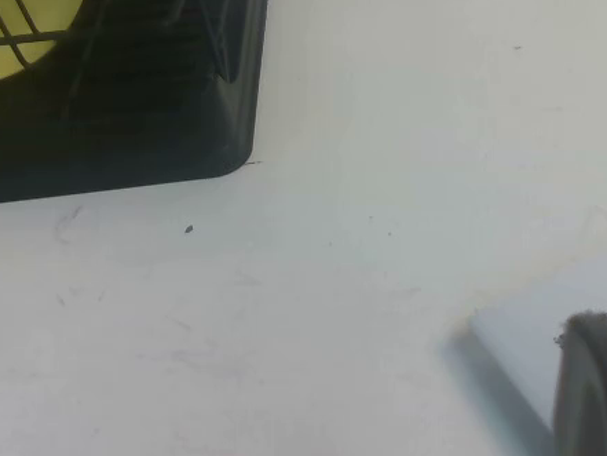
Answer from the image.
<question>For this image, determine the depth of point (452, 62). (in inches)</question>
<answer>Somewhere near 16.3 in.</answer>
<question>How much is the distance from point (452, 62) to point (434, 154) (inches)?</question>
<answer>roughly 2.9 in</answer>
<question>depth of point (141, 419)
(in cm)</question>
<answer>The camera is 28.2 cm from point (141, 419).</answer>
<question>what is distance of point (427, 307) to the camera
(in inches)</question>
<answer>Looks like 11.7 in.</answer>
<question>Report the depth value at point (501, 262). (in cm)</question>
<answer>About 30.8 cm from the camera.</answer>
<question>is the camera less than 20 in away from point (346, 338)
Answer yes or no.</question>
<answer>Yes.</answer>
